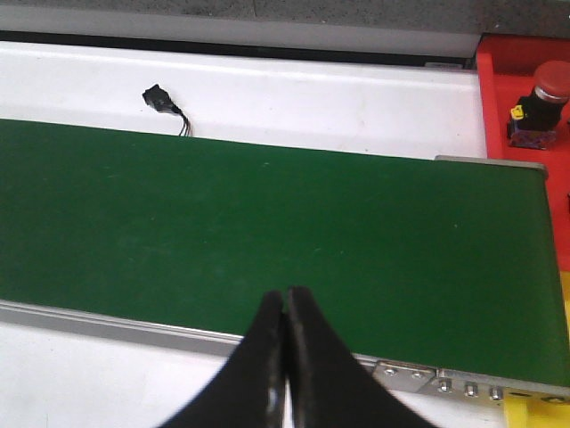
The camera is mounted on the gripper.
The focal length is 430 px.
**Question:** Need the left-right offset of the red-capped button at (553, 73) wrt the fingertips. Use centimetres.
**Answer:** Roughly 21 cm right.

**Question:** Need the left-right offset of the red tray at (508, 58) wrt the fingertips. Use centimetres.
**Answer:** Roughly 22 cm right.

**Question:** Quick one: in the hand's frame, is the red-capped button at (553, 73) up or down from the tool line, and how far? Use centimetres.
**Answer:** Shift 5 cm up.

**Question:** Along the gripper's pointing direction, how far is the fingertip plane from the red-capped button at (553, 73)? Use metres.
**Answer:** 0.26 m in the pointing direction.

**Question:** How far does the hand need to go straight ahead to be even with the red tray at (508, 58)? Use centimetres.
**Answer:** Approximately 36 cm.

